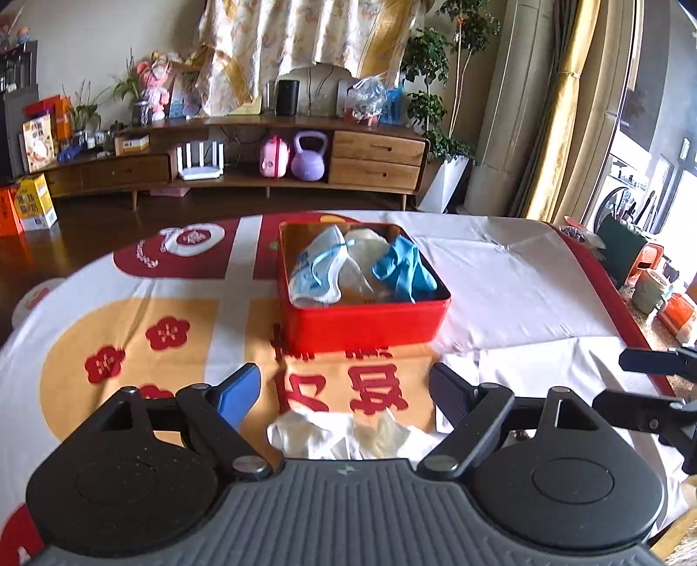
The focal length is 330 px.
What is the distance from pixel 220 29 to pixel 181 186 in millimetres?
851

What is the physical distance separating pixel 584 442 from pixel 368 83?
5.795 feet

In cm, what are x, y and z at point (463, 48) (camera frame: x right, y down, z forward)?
(64.3, -131.0, 131.9)

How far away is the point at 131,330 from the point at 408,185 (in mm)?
1618

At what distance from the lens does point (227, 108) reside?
1.465 m

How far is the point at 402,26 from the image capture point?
1309 millimetres

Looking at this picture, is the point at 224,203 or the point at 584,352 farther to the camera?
the point at 224,203

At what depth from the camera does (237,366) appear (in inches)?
11.88

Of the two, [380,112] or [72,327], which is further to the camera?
[380,112]

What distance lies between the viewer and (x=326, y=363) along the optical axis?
32.2 cm

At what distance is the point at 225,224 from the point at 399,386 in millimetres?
392

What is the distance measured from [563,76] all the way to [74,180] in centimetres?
267.6

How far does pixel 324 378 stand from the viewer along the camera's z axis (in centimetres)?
30.6

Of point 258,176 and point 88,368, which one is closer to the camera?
point 88,368

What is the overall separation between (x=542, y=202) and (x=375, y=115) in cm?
102.4

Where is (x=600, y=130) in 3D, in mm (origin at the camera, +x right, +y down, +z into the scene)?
(1393, -868, 1197)

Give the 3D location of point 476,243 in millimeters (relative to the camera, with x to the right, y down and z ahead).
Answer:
(252, -88, 585)

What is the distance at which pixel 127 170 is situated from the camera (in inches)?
52.25

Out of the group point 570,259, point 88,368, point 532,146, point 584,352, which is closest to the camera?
point 88,368

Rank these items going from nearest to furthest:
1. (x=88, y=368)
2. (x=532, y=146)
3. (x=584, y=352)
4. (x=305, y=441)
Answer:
(x=305, y=441)
(x=88, y=368)
(x=584, y=352)
(x=532, y=146)

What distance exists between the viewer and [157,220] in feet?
4.754

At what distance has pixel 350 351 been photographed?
0.342m

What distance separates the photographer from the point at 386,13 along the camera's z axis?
1.264m
